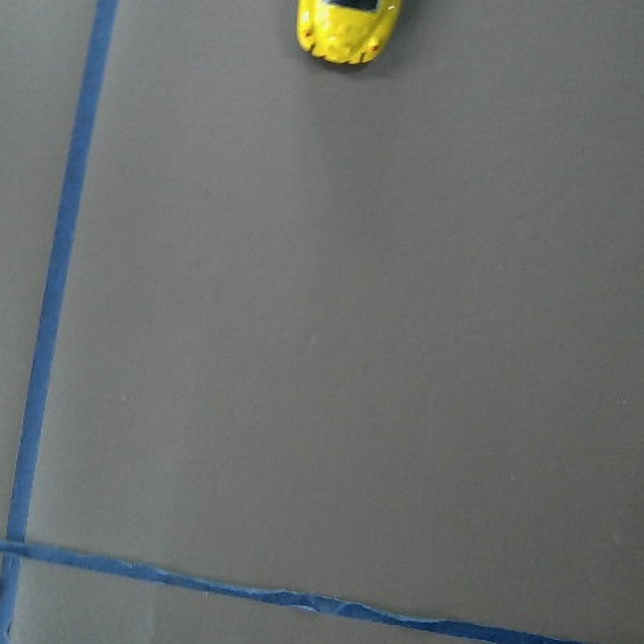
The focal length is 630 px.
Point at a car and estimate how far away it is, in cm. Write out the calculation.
Location: (341, 30)
Opposite edges: (297, 31), (391, 31)
Size in the image = 391 - 297 = 94 px
Physical size ≈ 4.6 cm
Depth = focal length × physical size / size in the image = 630 × 4.6 / 94 = 30.8 cm
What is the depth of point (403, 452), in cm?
33.6
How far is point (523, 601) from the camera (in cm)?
34.1
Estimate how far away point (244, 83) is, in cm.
31.8
